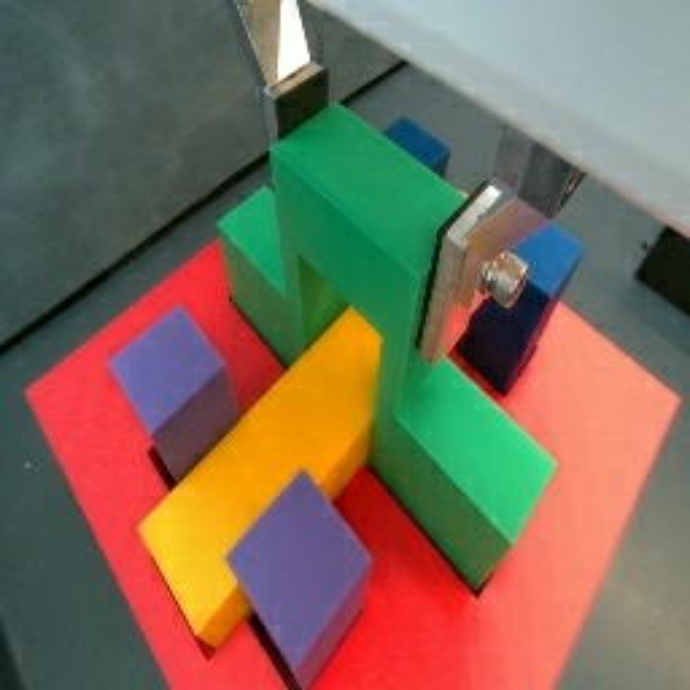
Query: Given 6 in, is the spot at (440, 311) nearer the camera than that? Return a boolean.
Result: true
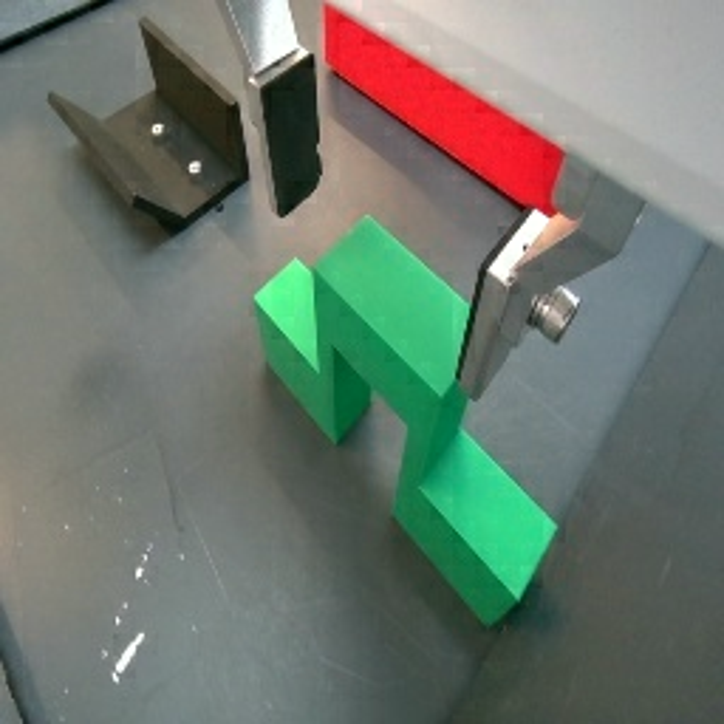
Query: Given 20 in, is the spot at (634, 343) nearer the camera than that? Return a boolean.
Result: true
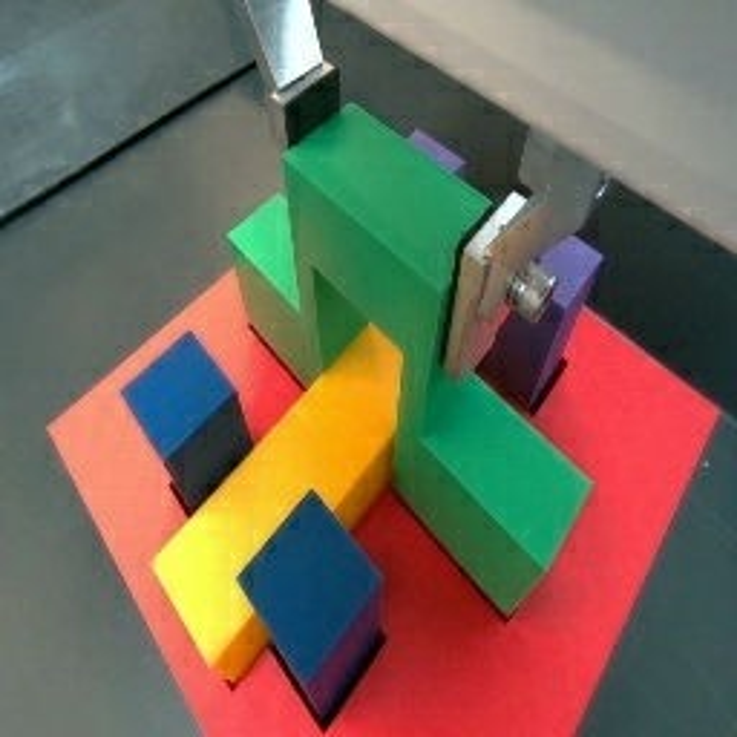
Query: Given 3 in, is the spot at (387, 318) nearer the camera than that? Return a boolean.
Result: false
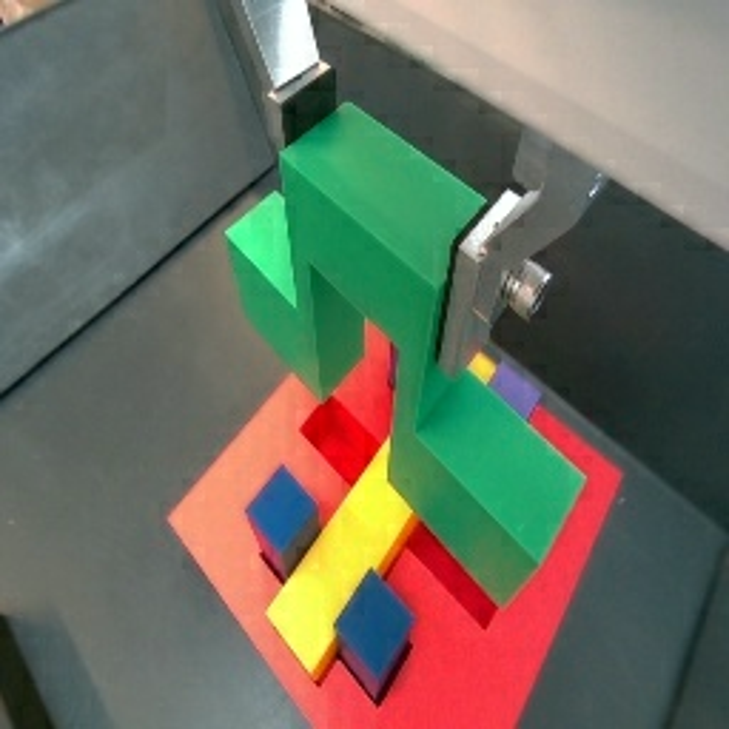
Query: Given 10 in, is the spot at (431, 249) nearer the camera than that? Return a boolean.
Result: true
